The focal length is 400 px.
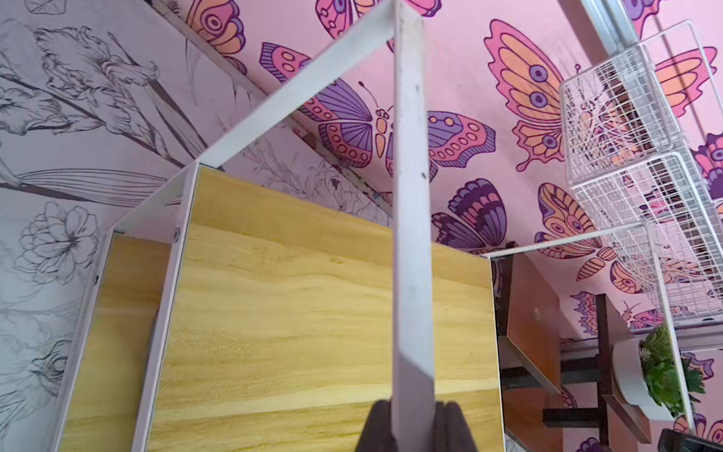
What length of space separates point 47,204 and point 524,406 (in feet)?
2.457

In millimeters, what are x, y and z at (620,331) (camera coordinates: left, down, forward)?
(-387, 148, 563)

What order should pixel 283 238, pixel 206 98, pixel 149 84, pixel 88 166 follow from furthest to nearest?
1. pixel 206 98
2. pixel 149 84
3. pixel 88 166
4. pixel 283 238

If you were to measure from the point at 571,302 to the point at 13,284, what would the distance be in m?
0.807

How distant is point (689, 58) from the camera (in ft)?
1.245

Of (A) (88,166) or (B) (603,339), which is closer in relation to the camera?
(A) (88,166)

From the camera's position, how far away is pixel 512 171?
548 mm

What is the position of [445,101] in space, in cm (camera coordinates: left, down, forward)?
(-10.7, -14.7, 48.8)

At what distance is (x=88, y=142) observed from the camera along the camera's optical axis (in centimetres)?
40.3

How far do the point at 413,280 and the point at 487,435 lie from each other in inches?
9.24

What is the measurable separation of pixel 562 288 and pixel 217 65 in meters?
0.675

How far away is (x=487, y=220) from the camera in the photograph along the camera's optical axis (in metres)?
0.639

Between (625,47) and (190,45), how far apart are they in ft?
1.563

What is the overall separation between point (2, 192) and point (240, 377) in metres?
0.273

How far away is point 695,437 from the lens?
229 millimetres

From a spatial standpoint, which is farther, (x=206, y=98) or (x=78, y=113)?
(x=206, y=98)

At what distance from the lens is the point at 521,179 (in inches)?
21.89

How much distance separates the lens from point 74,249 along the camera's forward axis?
0.379 metres

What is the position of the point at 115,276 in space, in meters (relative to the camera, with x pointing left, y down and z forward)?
(0.190, 0.036, 0.356)

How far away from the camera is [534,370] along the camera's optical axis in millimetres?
518

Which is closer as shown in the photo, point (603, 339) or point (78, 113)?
point (78, 113)

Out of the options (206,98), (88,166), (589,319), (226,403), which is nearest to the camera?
(226,403)

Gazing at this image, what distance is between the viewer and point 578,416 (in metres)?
0.720
